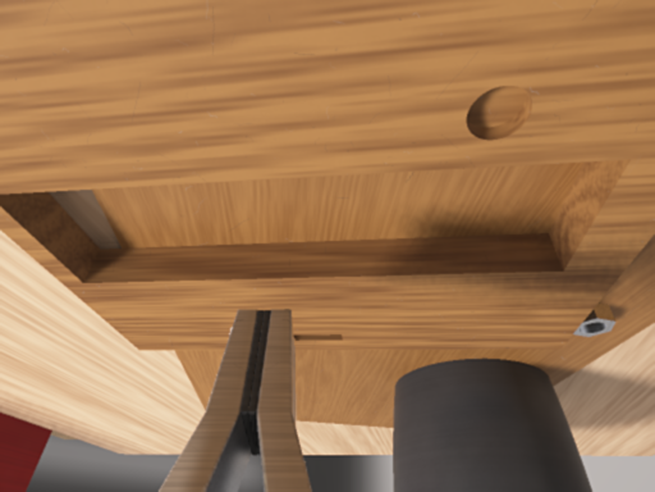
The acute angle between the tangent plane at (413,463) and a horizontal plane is 88 deg.
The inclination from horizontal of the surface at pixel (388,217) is 0 deg.
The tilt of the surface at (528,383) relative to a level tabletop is 84 deg.
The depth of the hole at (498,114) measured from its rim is 5 mm.
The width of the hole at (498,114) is 14 mm.
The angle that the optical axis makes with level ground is 38 deg.
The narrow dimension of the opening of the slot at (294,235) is 47 mm.
